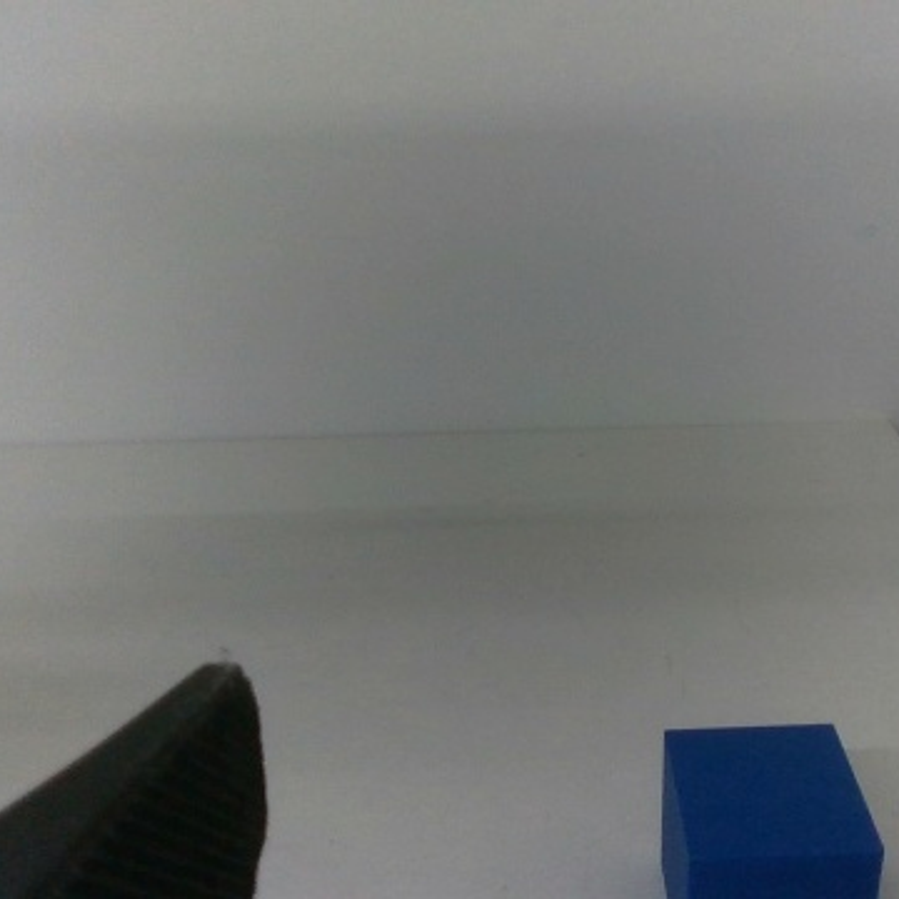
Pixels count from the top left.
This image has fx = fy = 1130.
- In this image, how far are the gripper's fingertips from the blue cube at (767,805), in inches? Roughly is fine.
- 8 inches
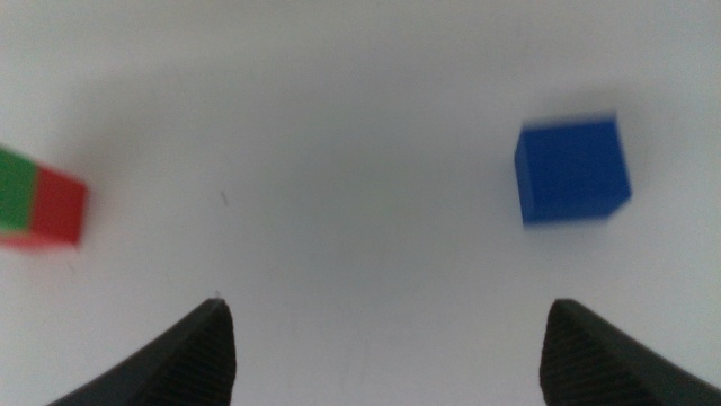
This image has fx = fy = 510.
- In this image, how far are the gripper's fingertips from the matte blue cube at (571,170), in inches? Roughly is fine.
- 8 inches
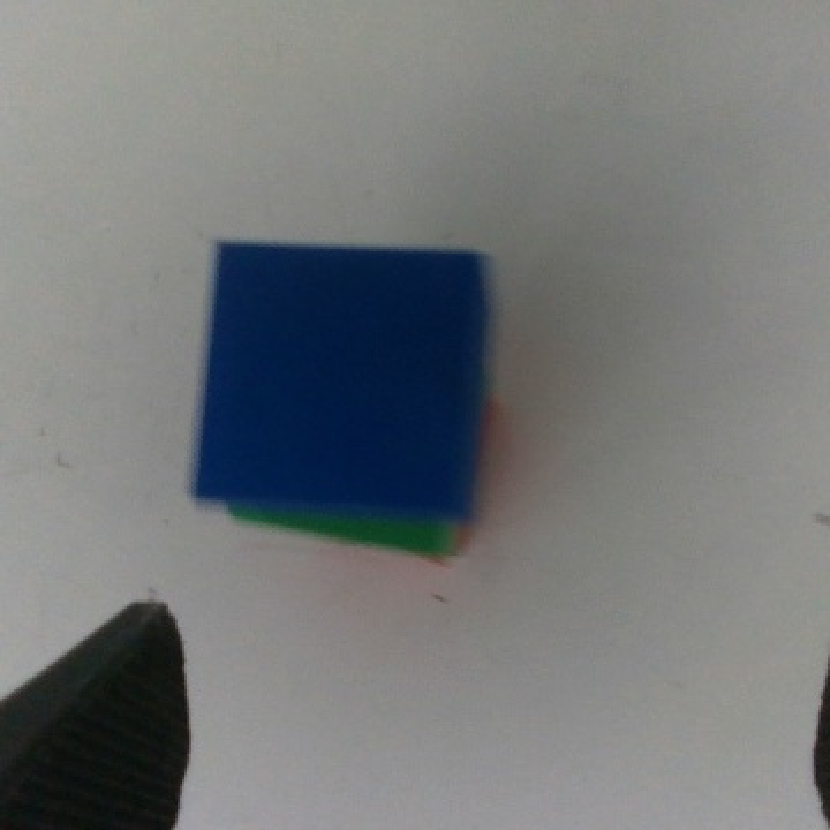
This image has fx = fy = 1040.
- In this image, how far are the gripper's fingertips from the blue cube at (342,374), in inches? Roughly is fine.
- 4 inches
